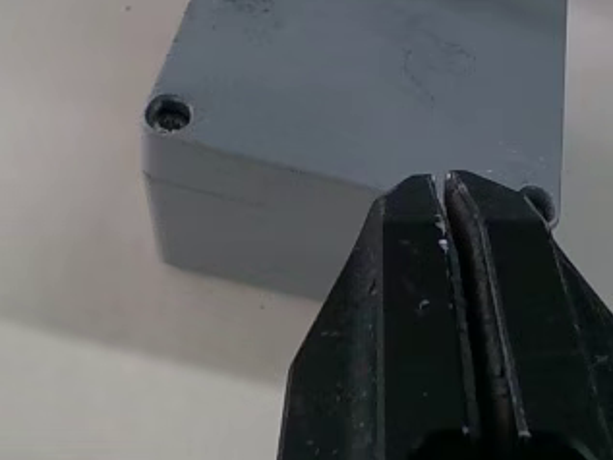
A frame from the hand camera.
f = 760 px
<question>The lid at pixel 379,49 and the point at 260,288: which of them is farther from the lens?</question>
<answer>That's the point at 260,288.</answer>
<question>Now find how far the point at 6,358 is from the lid at pixel 379,49. Report lengths in mm. A rough figure will do.</question>
<answer>About 102 mm.</answer>
<question>Can you see whether the point at 6,358 or the point at 291,109 is farther from the camera?</question>
<answer>My answer is the point at 6,358.</answer>
<question>How far is the point at 147,240 from where the picture was taken in mm? A rough figure will do.</question>
<answer>About 186 mm from the camera.</answer>
<question>Quick one: depth of the point at 455,12 in mm? A rough figure will do.</question>
<answer>Approximately 156 mm.</answer>
<question>distance camera the point at 184,159
Report lengths in mm. A rough figure will do.</question>
<answer>About 140 mm.</answer>
